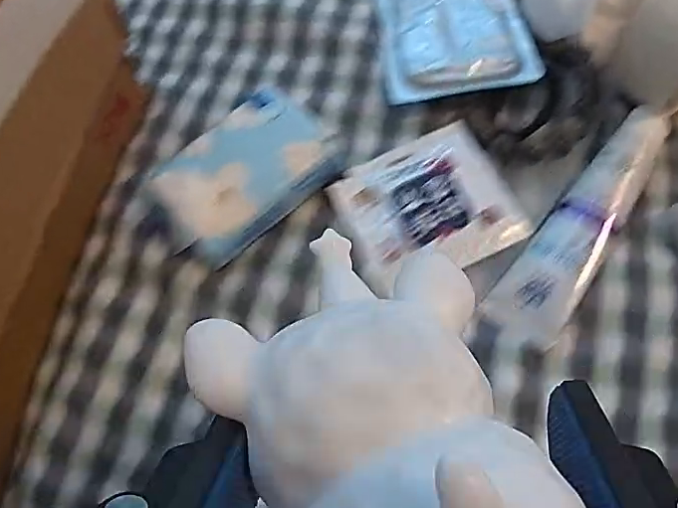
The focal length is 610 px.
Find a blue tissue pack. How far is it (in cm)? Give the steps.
Pixel: (264, 159)
Edge pixels: (173, 230), (314, 118)
Size in pixels = sqrt((314 - 173)**2 + (230 - 118)**2) = 180 px
Physical size ~ 7.5 cm
Distance = focal length * physical size / size in pixels = 610 * 7.5 / 180 = 25.4 cm
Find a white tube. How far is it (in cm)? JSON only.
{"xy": [541, 289], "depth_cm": 22.7}
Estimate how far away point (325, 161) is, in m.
0.250
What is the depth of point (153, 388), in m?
0.212
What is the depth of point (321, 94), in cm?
28.6
